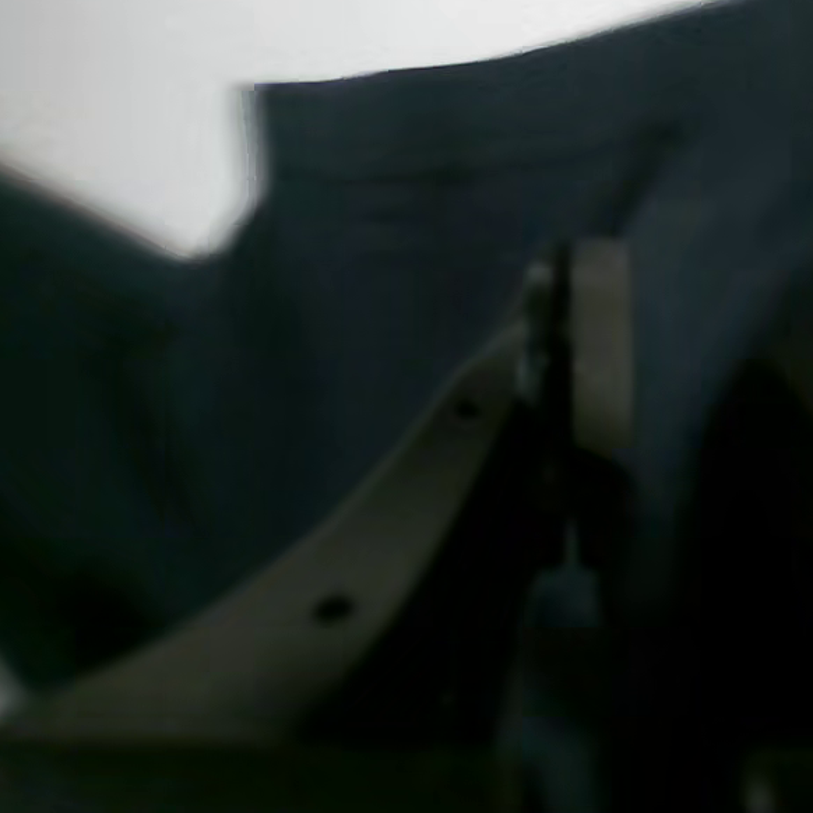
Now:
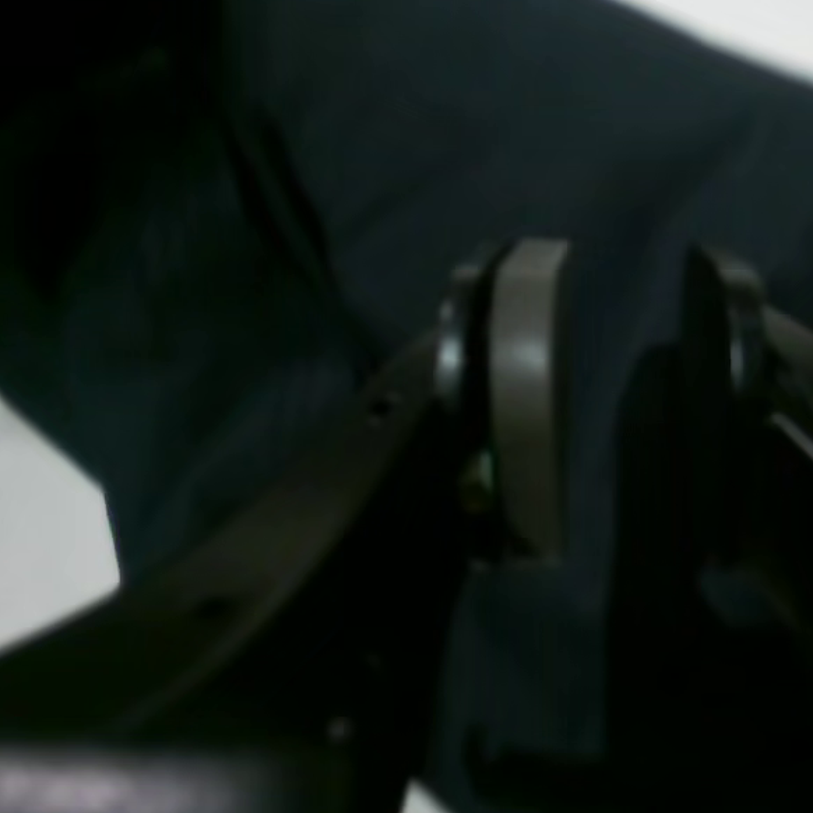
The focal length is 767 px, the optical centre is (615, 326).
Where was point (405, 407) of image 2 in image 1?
on the gripper
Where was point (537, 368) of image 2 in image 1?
moved
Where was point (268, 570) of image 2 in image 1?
on the gripper
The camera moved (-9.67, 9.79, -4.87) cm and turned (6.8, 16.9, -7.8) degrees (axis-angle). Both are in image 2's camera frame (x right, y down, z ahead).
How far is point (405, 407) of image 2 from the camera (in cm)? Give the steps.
Same point in image 1: it moves with the camera, so can't triangulate
Depth by eye ≈ 8.6 cm
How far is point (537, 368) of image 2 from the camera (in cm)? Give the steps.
Same point in image 1: it moved, so can't triangulate
Depth by eye ≈ 9.2 cm
